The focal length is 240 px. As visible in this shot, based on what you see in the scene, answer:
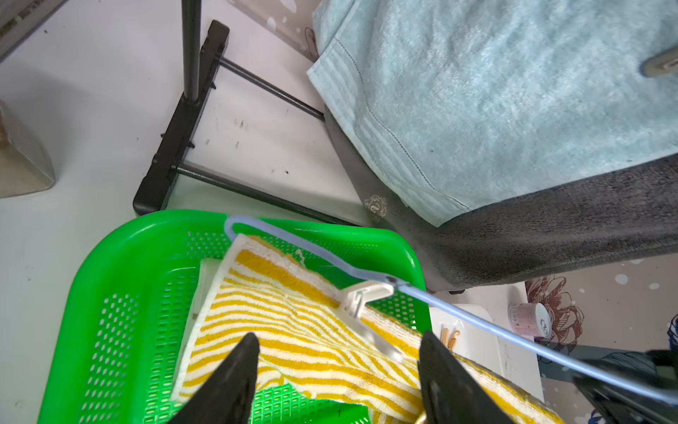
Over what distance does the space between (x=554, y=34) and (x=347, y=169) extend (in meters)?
0.32

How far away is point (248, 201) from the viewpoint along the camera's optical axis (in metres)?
0.35

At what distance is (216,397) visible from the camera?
65 mm

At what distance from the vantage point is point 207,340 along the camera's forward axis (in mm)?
208

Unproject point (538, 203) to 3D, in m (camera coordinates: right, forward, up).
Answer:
(0.235, 0.278, 0.004)

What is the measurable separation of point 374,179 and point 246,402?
369mm

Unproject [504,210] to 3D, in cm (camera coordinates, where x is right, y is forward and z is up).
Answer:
(21.4, 30.6, -0.4)

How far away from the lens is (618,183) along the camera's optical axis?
0.23 m

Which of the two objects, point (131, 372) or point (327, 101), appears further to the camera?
point (327, 101)

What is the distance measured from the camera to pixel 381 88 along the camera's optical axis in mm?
295

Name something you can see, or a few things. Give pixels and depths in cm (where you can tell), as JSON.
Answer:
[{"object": "white plastic clothespin", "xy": [362, 297], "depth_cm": 14.6}, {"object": "blue hanger", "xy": [477, 321]}]

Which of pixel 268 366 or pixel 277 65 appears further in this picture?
pixel 277 65

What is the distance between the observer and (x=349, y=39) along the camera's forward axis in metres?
0.31

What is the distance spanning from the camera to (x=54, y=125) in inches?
10.34

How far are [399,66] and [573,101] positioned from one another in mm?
162

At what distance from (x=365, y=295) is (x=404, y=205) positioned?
27.6cm

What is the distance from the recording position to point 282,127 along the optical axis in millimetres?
419

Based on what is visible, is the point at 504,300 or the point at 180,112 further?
the point at 504,300
